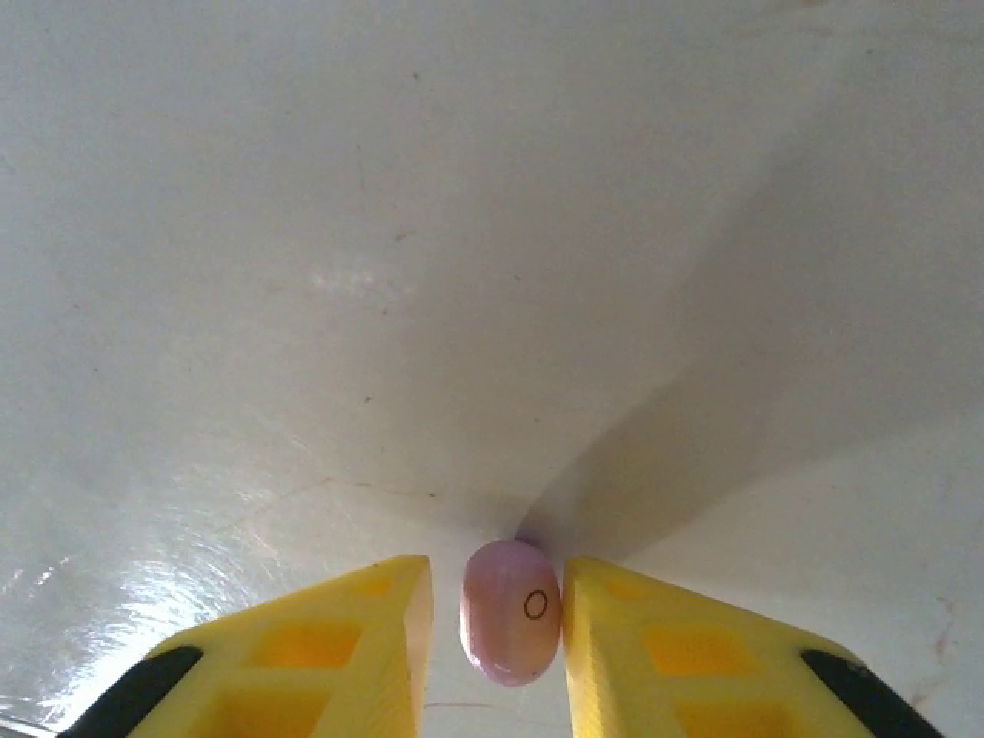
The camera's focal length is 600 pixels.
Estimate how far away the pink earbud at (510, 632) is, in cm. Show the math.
True size: about 2.3 cm
Opposite edges: (510, 538), (510, 686)
Size in the image = 686 - 538 = 148 px
Depth = focal length * true size / size in the image = 600 * 2.3 / 148 = 9.3 cm
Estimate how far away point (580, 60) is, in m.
0.060
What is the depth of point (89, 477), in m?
0.117
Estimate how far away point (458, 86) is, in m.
0.064
